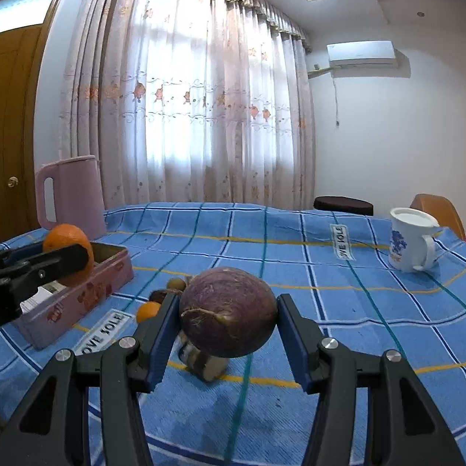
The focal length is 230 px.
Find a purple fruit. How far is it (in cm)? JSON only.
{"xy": [227, 308], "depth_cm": 9.3}
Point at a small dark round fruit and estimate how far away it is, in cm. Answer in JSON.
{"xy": [175, 282], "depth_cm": 27.7}
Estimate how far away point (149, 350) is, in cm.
7.2
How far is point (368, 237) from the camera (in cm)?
39.8
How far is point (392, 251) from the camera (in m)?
0.330
